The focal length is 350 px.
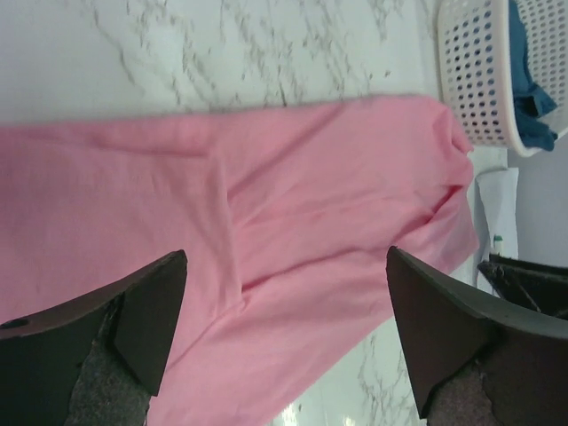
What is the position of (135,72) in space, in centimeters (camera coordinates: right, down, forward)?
(-9.2, -8.5, 20.6)

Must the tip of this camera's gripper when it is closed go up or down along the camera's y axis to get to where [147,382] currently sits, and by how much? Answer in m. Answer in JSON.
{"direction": "down", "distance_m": 0.034}

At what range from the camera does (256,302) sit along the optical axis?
27.3cm

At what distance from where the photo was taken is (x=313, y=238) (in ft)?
1.016

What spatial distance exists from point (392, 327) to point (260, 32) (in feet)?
1.095

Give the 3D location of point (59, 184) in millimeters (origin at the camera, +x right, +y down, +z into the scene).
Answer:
(-122, -16, 184)

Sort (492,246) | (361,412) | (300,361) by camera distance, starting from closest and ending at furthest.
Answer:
(300,361) < (361,412) < (492,246)

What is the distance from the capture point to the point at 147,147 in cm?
21.2

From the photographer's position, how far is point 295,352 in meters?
0.302

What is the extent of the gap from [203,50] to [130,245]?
0.138 meters

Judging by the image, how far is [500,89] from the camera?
373mm

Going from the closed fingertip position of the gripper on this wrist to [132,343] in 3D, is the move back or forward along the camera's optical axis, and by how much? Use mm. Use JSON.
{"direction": "back", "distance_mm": 52}

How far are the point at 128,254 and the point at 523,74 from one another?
2.091 ft

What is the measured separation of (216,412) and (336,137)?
0.245 metres

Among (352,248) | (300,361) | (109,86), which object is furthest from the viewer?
(352,248)

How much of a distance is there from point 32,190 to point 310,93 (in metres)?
0.216

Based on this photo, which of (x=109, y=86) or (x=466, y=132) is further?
(x=466, y=132)

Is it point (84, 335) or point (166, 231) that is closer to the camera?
point (84, 335)

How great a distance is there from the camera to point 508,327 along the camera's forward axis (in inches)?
2.68

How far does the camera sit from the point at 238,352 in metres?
0.264

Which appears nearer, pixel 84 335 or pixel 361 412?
pixel 84 335

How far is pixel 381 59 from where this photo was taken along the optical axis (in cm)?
36.3

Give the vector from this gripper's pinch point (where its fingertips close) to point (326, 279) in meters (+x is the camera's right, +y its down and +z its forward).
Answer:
(0.036, 0.041, 0.172)

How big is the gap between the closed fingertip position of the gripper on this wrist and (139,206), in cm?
11.1

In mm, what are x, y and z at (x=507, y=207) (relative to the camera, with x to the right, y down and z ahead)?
(399, -13, 630)

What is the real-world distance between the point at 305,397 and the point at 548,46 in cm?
66.5

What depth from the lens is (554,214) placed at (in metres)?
0.644
